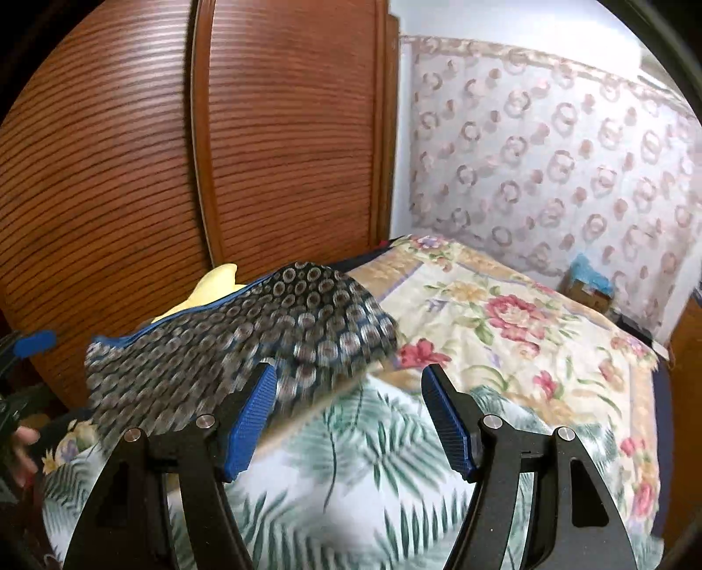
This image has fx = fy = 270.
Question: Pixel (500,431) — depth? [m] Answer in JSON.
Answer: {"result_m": 0.066}

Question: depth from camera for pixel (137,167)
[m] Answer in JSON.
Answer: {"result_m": 0.427}

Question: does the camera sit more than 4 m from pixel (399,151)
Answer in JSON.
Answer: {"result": false}

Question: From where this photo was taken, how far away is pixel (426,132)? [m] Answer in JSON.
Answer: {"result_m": 1.619}

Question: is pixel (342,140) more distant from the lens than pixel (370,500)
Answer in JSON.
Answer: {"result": true}

